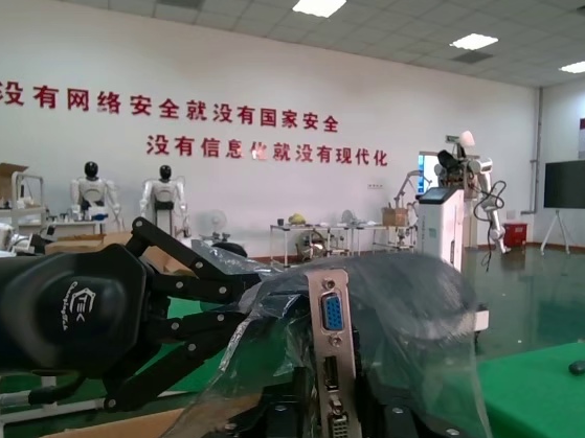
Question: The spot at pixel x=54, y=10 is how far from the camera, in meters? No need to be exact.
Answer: Depth: 6.00 meters.

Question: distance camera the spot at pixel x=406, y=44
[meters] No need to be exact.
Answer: 7.05 meters, roughly.

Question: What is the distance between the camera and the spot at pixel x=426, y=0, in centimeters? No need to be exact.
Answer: The depth is 548 centimeters.

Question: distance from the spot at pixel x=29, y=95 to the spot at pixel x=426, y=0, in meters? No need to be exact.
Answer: Around 5.67 meters.

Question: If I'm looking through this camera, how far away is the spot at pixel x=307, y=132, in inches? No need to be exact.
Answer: Around 294 inches.

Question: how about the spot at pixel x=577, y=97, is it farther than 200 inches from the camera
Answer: yes

